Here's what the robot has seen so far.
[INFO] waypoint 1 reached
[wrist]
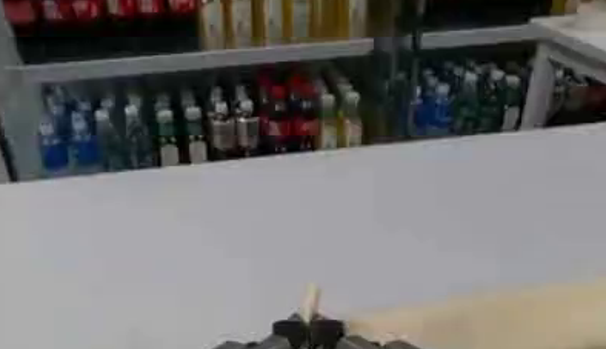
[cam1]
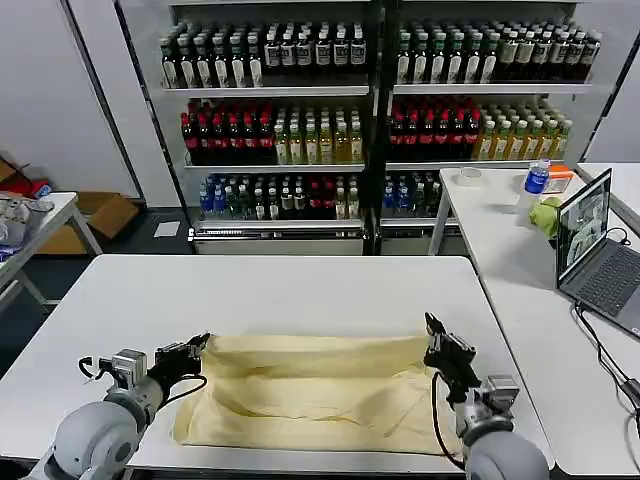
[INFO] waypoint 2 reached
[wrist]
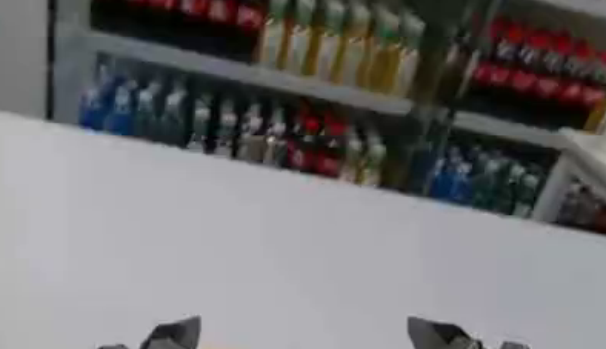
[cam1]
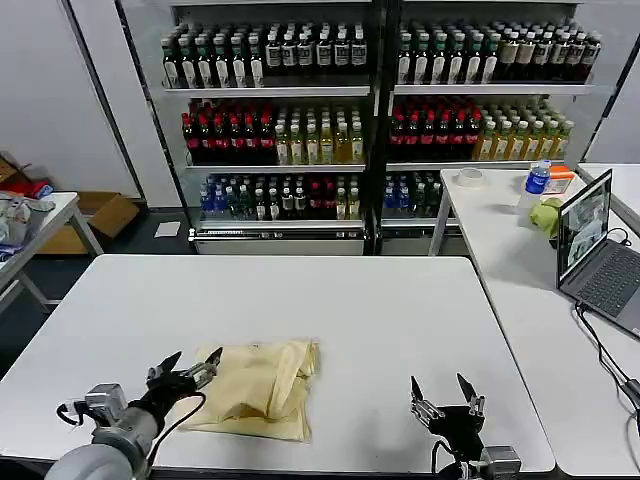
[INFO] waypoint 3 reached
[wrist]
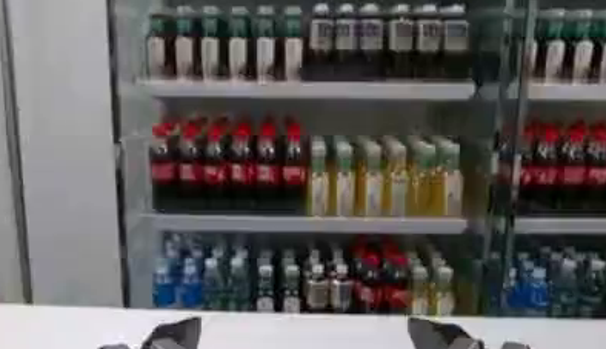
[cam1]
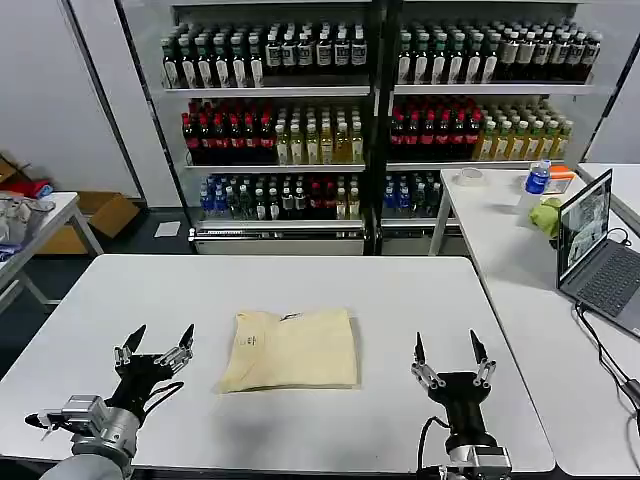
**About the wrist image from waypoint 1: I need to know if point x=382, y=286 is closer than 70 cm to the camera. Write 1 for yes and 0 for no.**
1

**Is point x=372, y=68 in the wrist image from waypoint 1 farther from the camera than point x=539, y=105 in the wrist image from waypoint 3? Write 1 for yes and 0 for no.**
0

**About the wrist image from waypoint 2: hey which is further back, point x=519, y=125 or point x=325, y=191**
point x=519, y=125

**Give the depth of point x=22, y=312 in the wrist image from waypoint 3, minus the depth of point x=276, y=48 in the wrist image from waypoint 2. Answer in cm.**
-72 cm

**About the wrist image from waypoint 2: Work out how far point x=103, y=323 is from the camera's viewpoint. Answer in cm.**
34 cm

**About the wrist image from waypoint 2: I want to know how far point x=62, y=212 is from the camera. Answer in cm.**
44 cm

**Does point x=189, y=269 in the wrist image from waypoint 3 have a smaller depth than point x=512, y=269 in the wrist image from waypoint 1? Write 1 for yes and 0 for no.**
0

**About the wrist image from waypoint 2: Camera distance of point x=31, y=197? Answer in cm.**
45 cm

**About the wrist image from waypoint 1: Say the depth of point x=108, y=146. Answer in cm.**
128 cm

